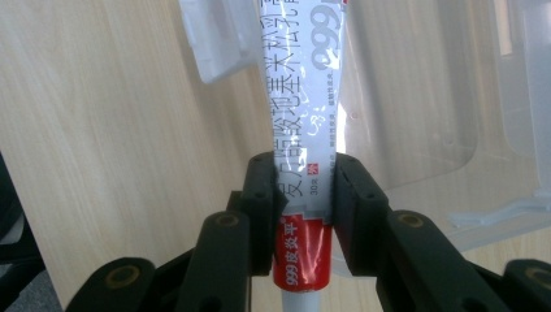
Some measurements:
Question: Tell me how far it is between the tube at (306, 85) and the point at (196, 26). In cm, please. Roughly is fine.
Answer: 12

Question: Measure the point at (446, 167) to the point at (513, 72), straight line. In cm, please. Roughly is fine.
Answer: 10

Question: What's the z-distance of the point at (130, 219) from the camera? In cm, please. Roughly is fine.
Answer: 24

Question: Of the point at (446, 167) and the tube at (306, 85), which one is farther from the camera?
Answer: point at (446, 167)

